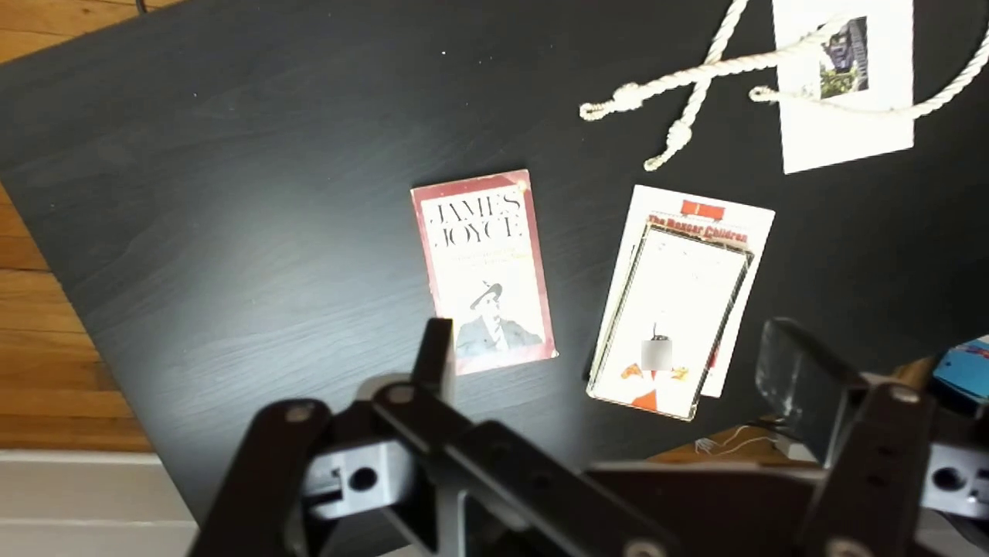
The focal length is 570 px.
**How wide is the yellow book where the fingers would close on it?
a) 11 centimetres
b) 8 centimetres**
a

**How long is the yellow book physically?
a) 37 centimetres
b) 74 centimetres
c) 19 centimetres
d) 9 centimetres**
c

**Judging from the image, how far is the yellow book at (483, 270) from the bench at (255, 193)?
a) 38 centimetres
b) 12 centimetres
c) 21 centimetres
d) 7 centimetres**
c

